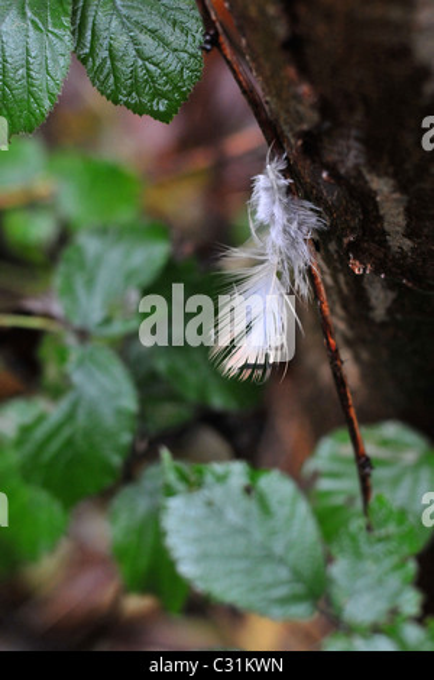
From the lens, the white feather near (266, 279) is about eleven inches away.
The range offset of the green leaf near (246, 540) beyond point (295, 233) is two inches.
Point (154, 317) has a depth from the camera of fifteen inches.
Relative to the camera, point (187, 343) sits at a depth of fifteen inches.
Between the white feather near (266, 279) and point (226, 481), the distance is three inches.
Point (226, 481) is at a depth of thirteen inches.
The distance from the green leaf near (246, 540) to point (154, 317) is four inches.
